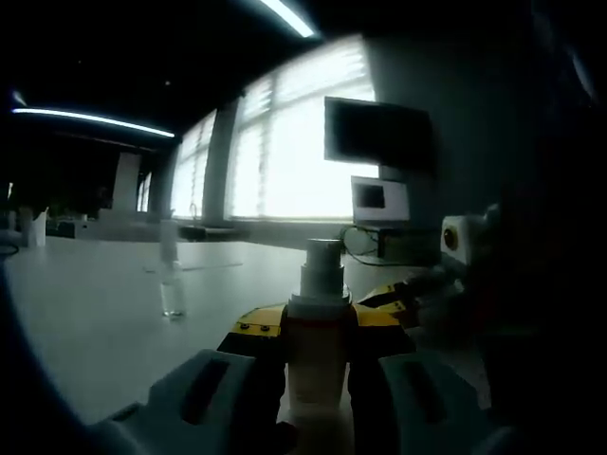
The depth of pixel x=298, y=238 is 1.6 meters.
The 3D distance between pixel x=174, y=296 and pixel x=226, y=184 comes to 2.3 meters.
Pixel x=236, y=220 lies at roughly 2.1 meters from the camera.
